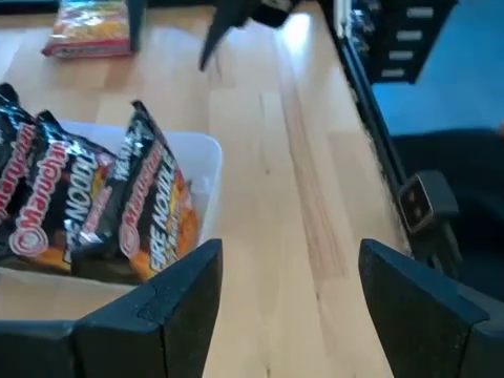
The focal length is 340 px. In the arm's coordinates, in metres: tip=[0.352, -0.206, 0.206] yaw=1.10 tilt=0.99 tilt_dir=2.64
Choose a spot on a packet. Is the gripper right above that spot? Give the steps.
Packet: pixel (140, 232)
Going straight down, the gripper lands at: (260, 367)
Gap right in the image ≈ -0.091 m
Gap up in the image ≈ 0.076 m
Image right, in the arm's axes = (cos(yaw), sin(yaw)) = (cos(1.10), sin(1.10)) = (0.454, 0.891)
Image up, in the arm's axes = (-sin(yaw), cos(yaw)) = (-0.891, 0.454)
Move = gap right × image right + gap up × image up = -0.091 × (0.454, 0.891) + 0.076 × (-0.891, 0.454) = (-0.109, -0.047) m
Goal = tip + move = (0.352, -0.206) + (-0.109, -0.047) = (0.243, -0.253) m
Distance to move = √((-0.109)² + (-0.047)²) = 0.119 m
Lined up (within 0.02 m)? 0.119 ≥ 0.02, so no
